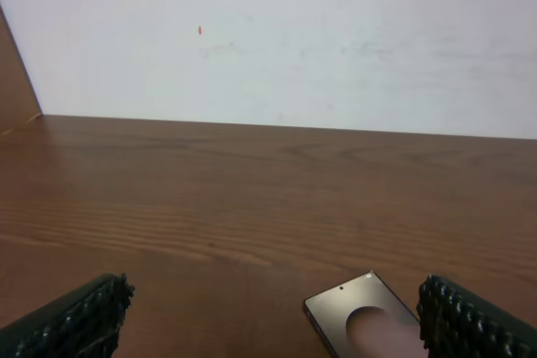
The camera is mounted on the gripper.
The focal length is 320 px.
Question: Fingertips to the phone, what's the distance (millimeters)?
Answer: roughly 194 millimeters

